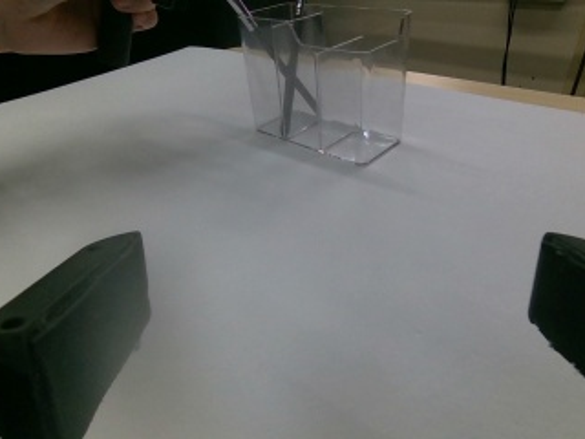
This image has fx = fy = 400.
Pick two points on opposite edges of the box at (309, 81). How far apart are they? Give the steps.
Actual span ≈ 13.2 cm
Endpoints: (248, 78), (405, 88)
Span in pixels = √((405 − 248)² + (88 − 78)²) = 157 px
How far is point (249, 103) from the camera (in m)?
0.438
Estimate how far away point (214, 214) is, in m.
0.271
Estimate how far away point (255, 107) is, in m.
0.358
